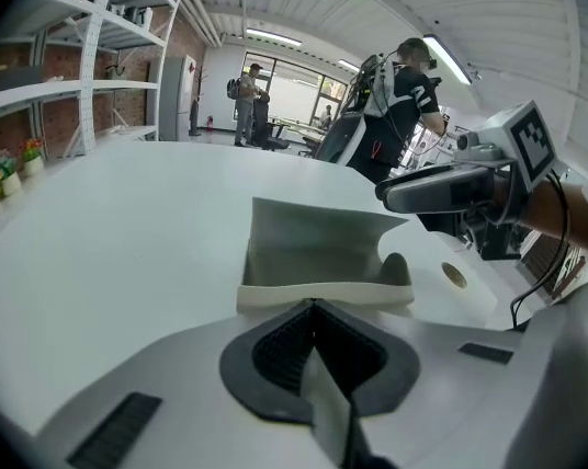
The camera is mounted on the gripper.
Weighing the surface at (204,89) against the surface at (263,139) for camera distance, the nearer is the surface at (263,139).
Weighing the surface at (161,167) against the surface at (287,259) for camera distance, the nearer is the surface at (287,259).
Weighing the surface at (223,302) against the surface at (268,147) for camera distance, the nearer is the surface at (223,302).
The distance between the lens and the surface at (248,197) is 10 inches.
